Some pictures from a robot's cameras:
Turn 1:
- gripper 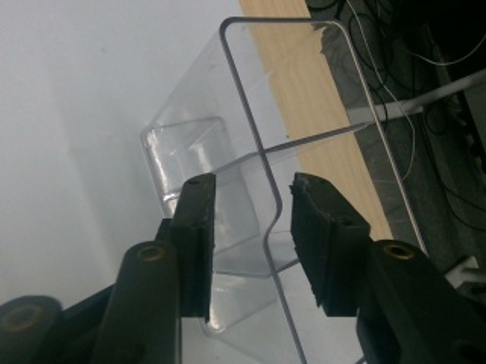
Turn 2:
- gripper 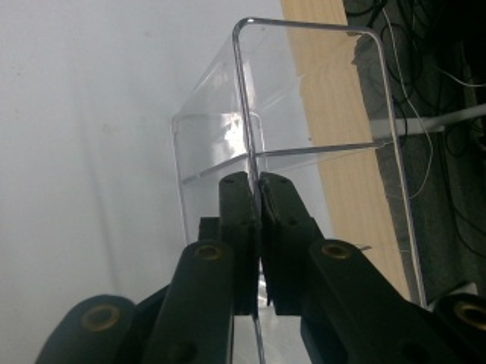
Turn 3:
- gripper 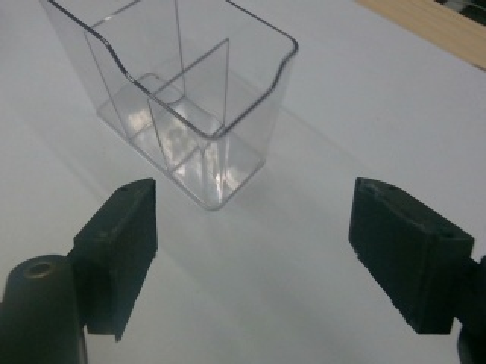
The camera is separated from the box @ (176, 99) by 10.2 in.
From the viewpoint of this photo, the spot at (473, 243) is 2.7 in away.
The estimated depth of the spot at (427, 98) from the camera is 10.9 in.
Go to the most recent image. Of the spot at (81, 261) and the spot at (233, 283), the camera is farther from the spot at (233, 283).
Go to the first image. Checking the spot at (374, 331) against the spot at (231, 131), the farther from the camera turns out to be the spot at (231, 131).
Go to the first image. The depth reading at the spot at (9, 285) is 5.5 in.
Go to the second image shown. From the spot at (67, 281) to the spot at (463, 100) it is 75.9 in.
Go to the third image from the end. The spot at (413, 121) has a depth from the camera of 60.4 in.
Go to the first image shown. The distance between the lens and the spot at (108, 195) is 6.7 in.
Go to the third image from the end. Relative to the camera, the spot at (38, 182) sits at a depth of 6.1 in.
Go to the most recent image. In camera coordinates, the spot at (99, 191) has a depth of 8.6 in.
